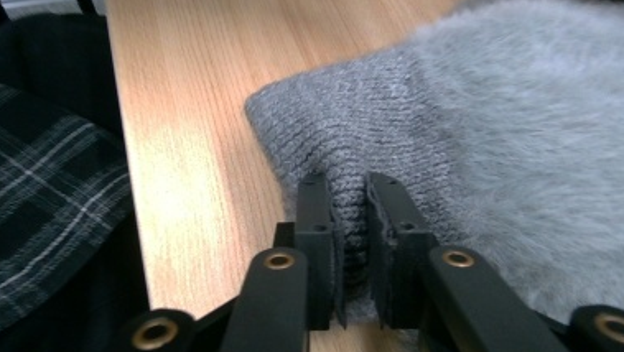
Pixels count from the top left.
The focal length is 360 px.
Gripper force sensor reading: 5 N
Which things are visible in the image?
A gripper, a knitted and fluffy item, a table and plaid fabric
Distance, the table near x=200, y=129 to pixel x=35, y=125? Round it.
0.13 meters
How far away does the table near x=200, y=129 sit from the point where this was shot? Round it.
0.15 meters
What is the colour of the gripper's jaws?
Black
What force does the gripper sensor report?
The gripper sensor reports a force of 5 N.
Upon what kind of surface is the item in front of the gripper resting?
It is resting on a light surface with a wood grain.
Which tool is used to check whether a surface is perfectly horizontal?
A spirit level
